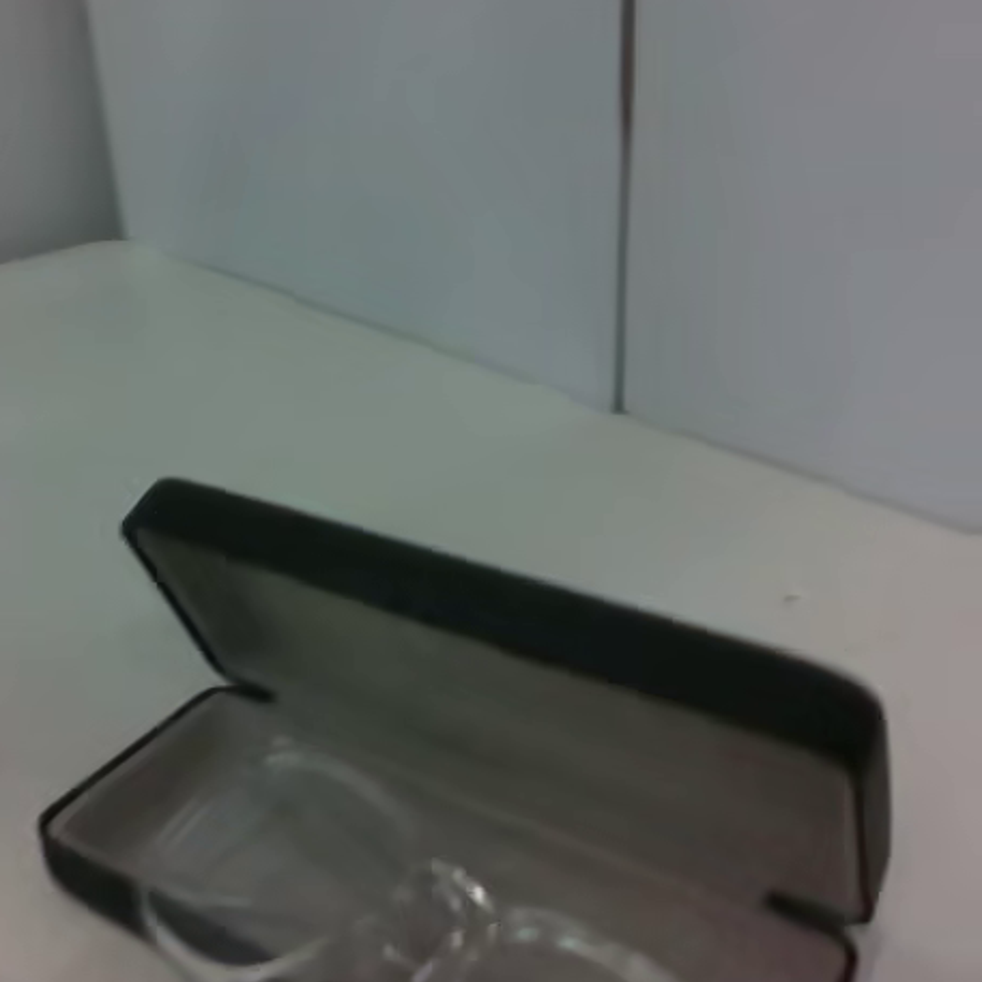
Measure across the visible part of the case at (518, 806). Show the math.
Real span: about 16.2 cm
Edges: (177, 711), (873, 906)
Span in the image = sqrt((873 - 177)^2 + (906 - 711)^2) = 723 px
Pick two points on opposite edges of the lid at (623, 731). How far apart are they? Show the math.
Real span: about 16.2 cm
Edges: (152, 574), (888, 820)
Span in the image = sqrt((888 - 152)^2 + (820 - 574)^2) = 776 px
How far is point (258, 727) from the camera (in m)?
0.323
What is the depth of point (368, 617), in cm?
25.8
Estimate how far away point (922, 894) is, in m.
0.279
